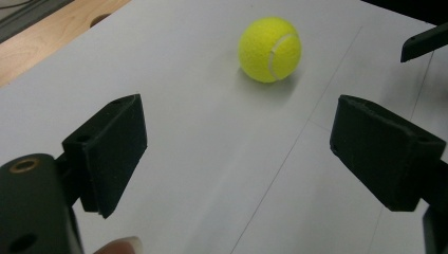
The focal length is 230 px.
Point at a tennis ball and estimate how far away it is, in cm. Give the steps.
Location: (269, 47)
Edges: (269, 17), (269, 82)
Apparent size = 82 - 17 = 65 px
True size ≈ 6.2 cm
Depth = focal length · true size / apparent size = 230 · 6.2 / 65 = 21.9 cm
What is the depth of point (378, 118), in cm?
7.5
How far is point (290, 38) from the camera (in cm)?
21.8
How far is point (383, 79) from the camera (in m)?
0.277
